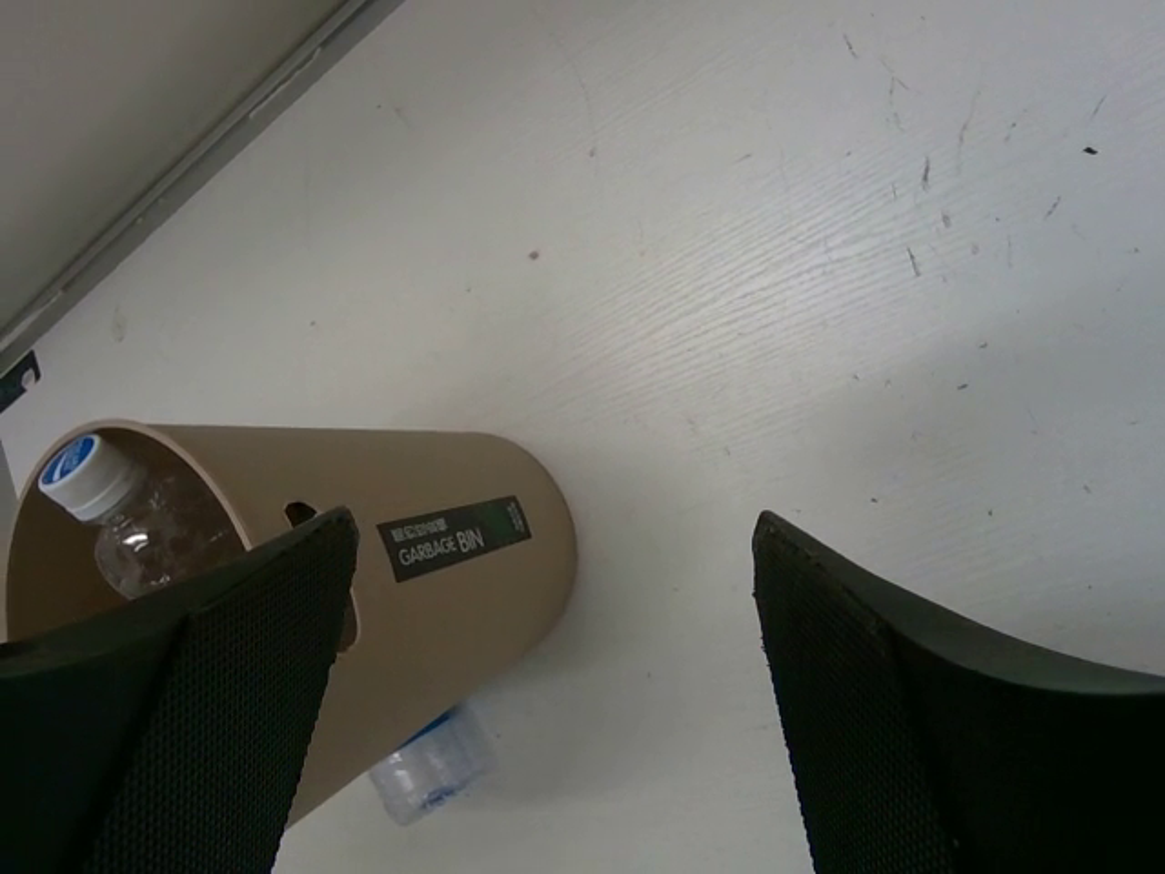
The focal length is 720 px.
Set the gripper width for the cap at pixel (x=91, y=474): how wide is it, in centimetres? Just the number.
3.2
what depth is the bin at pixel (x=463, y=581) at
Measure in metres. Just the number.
0.345
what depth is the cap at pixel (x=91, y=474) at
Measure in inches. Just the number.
11.0
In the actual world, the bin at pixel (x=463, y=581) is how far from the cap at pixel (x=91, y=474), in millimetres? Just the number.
161
